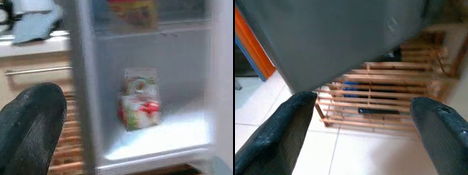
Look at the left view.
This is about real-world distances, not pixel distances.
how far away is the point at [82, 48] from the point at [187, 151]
About 26.3cm
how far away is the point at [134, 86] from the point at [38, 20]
About 54.0cm
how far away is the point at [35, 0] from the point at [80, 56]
About 76.3cm
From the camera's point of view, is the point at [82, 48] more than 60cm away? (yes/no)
No
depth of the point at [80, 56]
About 46.0cm
